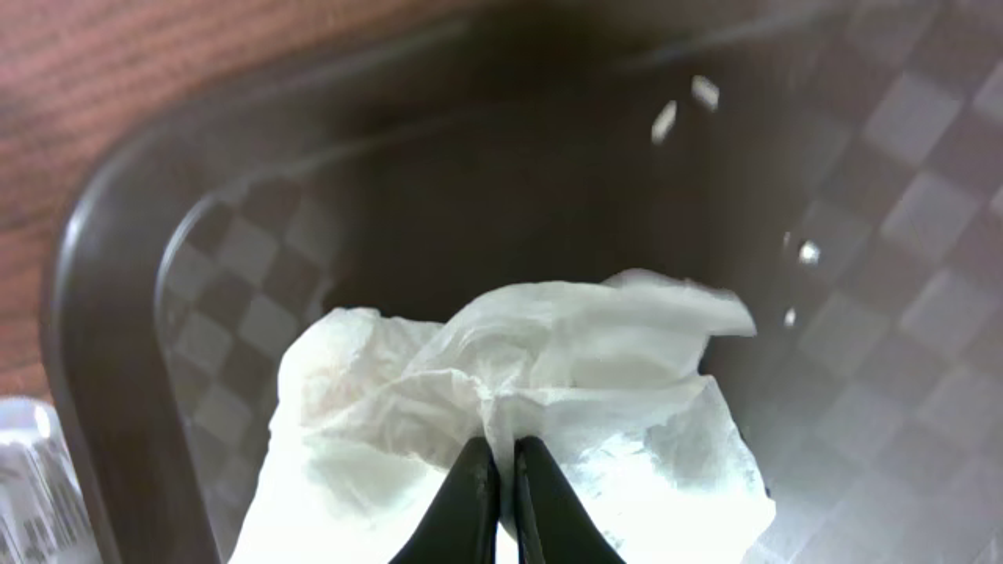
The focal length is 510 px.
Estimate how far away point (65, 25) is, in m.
0.118
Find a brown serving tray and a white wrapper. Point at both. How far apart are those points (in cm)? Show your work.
Brown serving tray: pixel (235, 249), depth ≈ 11.3 cm
White wrapper: pixel (517, 368), depth ≈ 9.9 cm
Offset across the image ≈ 6.7 cm
Depth offset = 11.3 - 9.9 = 1.4 cm
Distance = √(offset across the image² + depth offset²) = √(6.7² + 1.4²) = 6.8 cm
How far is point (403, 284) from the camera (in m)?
0.108
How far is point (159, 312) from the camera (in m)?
0.118
